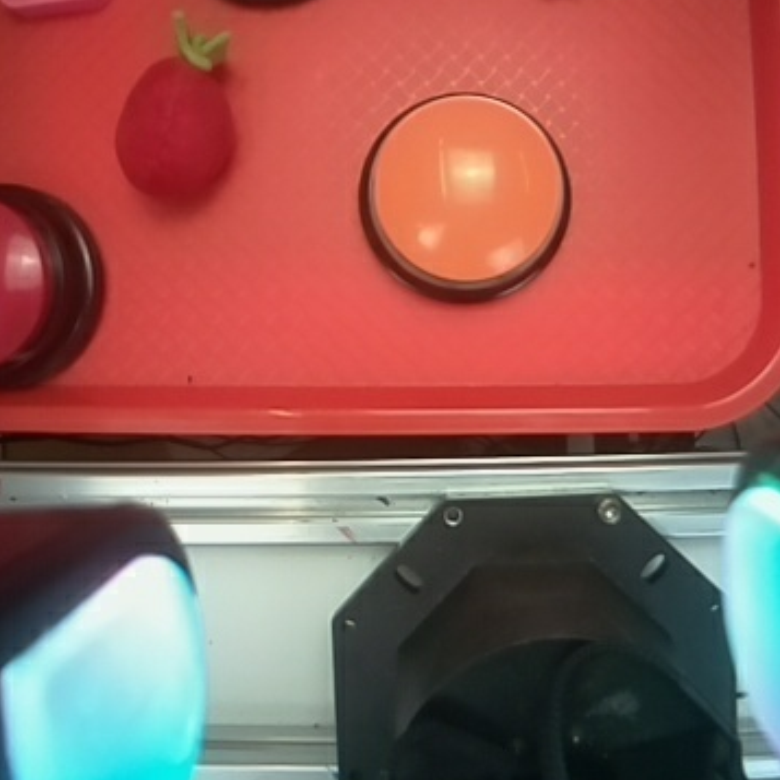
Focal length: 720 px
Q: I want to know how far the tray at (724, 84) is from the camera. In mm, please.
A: About 319mm
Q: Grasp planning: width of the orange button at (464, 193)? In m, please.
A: About 0.079m
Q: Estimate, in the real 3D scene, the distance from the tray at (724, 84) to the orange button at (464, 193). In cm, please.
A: About 13.6cm
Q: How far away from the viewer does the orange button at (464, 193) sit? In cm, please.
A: About 27.5cm
